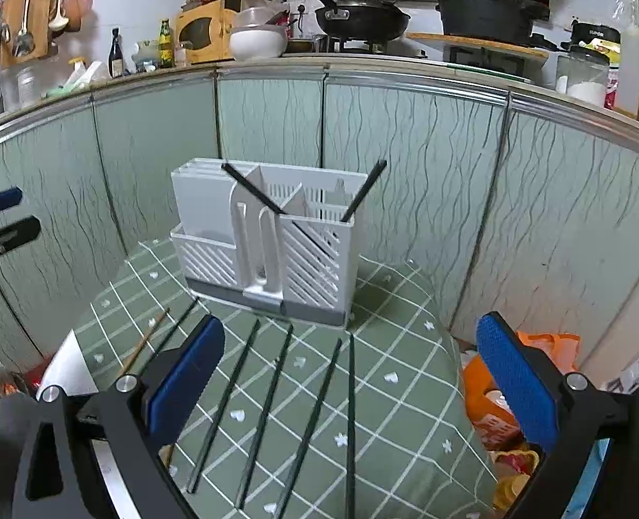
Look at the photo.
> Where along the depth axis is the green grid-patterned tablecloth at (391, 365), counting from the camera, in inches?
Somewhere near 14.0 inches.
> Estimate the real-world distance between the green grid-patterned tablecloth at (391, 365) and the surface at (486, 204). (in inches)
My estimate is 17.9 inches.
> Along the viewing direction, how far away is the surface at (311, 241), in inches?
It's about 12.7 inches away.
